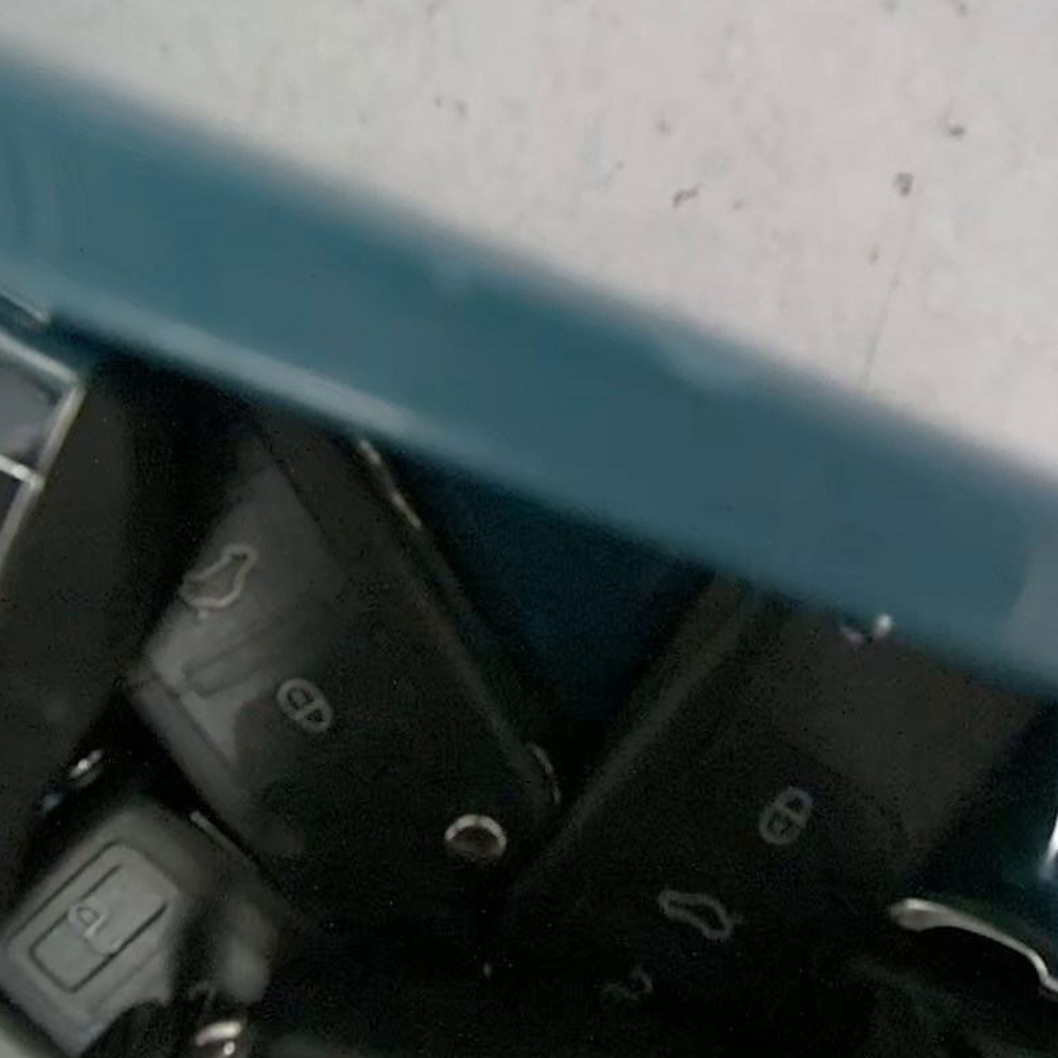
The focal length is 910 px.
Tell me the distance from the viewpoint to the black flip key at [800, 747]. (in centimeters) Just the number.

8

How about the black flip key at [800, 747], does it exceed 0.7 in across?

Yes

